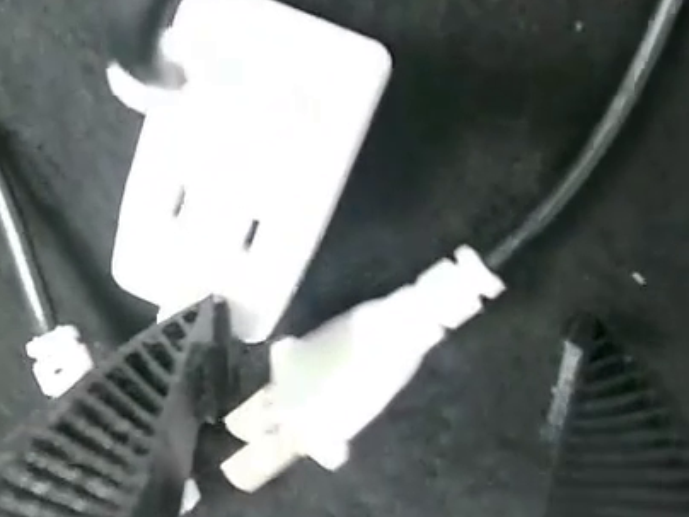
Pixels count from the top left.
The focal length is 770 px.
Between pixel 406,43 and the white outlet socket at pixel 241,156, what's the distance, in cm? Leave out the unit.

3.0

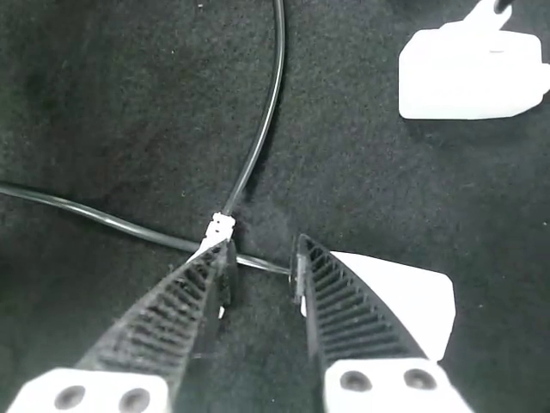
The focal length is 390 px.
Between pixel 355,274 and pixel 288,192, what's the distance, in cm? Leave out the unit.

5.9

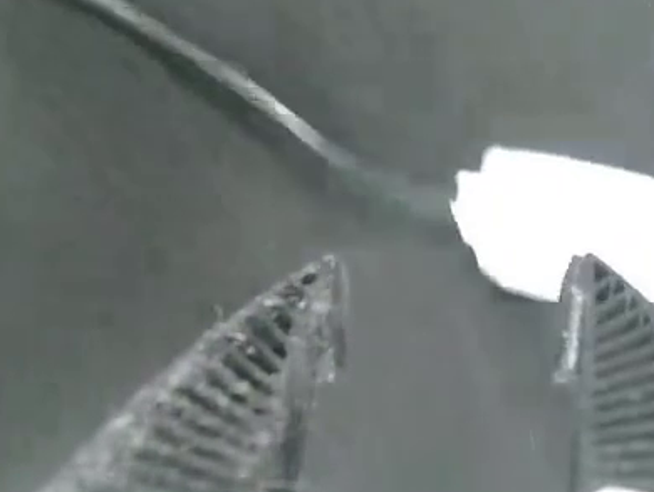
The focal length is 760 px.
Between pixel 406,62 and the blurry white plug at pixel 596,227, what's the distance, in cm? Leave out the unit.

7.2

